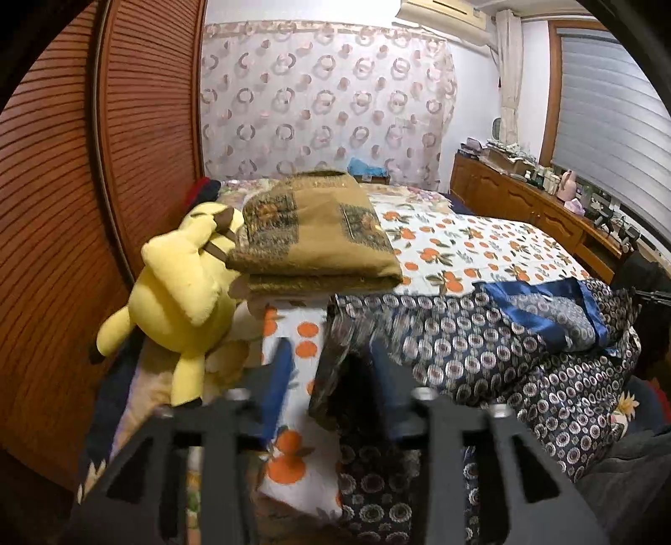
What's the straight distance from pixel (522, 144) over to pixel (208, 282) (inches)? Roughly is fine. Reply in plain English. Going straight from pixel (522, 144) to pixel (208, 282) covers 97 in.
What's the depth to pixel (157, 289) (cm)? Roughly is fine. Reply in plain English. The camera is separated from pixel (157, 289) by 38 cm.
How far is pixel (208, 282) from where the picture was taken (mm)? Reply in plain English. In camera coordinates, pixel (208, 282) has a depth of 416 mm.
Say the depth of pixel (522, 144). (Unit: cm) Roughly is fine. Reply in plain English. The distance from the camera to pixel (522, 144) is 155 cm.
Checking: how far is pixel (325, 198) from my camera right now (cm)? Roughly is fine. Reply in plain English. Pixel (325, 198) lies at roughly 36 cm from the camera.
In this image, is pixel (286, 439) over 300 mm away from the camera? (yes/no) no
